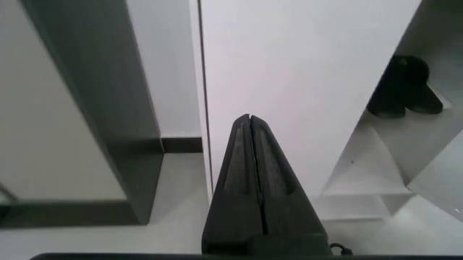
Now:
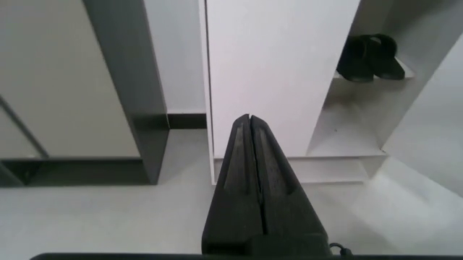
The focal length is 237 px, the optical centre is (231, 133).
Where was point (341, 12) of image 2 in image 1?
[379, 42]
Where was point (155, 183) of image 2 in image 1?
[146, 223]
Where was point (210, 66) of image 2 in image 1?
[208, 104]
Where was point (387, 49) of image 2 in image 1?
[416, 72]
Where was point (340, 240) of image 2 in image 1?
out of view
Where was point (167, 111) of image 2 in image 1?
[161, 135]
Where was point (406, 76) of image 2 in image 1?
[444, 107]
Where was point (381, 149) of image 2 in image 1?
[407, 186]
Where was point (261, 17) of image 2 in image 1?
[274, 49]
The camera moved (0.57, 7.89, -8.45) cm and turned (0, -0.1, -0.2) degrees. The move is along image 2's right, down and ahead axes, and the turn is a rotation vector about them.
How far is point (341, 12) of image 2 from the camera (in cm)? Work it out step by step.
In image 1: (379, 42)
Lens distortion: small
Corrected for the turn = (379, 42) rotated by (0, 0.1, 0.2) degrees = (380, 42)
Shift in x = 380 - 341 = 39 px
Pixels from centre = 380 - 231 = 149 px
Depth = (focal length * move right - pixels from centre * move ahead) / shift = (237 * 0.57 - 149 * (-8.45)) / 39 = (135.09 - (-1259.05)) / 39 = 1394.14 / 39 = 35.7 cm
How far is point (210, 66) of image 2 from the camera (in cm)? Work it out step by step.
In image 1: (208, 104)
Lens distortion: small
Corrected for the turn = (208, 104) rotated by (0, 0.1, 0.2) degrees = (209, 104)
Shift in y = 104 - 66 = 38 px
Pixels from centre = 104 - 133 = -29 px
Depth = (focal length * move down - pixels from centre * move ahead) / shift = (237 * 7.89 - (-29) * (-8.45)) / 38 = (1869.93 - 245.05) / 38 = 1624.88 / 38 = 42.8 cm
